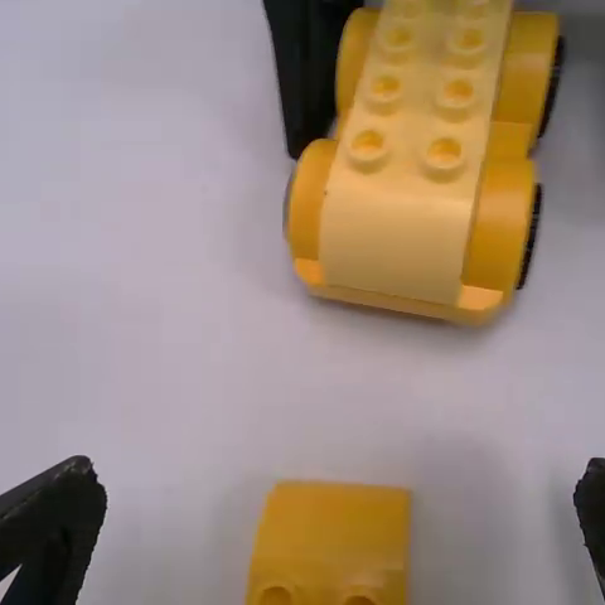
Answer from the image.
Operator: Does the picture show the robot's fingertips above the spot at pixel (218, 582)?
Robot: yes
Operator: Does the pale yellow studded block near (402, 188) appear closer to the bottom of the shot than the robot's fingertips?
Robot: no
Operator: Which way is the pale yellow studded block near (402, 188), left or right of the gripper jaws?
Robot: right
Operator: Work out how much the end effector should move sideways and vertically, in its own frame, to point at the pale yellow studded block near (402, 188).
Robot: right: 0.6 inches / up: 1.9 inches
